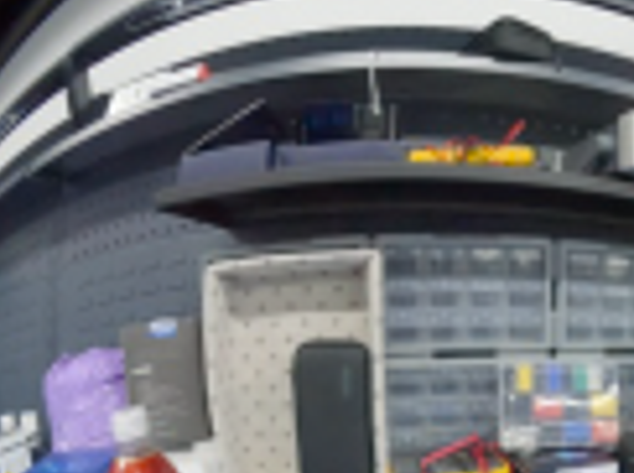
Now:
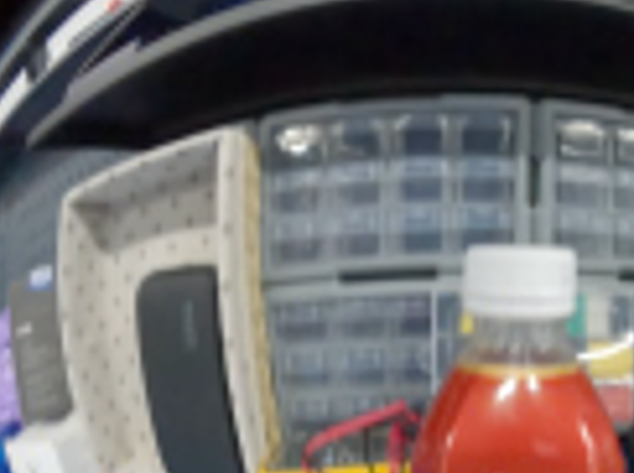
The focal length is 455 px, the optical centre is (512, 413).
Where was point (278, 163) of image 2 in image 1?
[390, 272]
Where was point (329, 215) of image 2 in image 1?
[426, 312]
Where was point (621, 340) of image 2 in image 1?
[608, 392]
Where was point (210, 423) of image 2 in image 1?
[353, 449]
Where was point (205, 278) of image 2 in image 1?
[359, 351]
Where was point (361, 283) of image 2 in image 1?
[446, 358]
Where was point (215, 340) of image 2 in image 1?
[366, 393]
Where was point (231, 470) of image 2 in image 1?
out of view
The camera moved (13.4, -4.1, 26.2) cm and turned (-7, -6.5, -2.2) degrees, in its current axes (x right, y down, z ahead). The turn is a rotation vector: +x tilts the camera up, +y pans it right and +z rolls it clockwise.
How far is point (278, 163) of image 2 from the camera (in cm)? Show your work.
Same point in image 1: (390, 272)
Lens distortion: too large to triangulate
Estimated depth: about 35.9 cm
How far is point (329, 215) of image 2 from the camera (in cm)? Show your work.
Same point in image 1: (426, 312)
Lens distortion: too large to triangulate
Estimated depth: about 39.3 cm
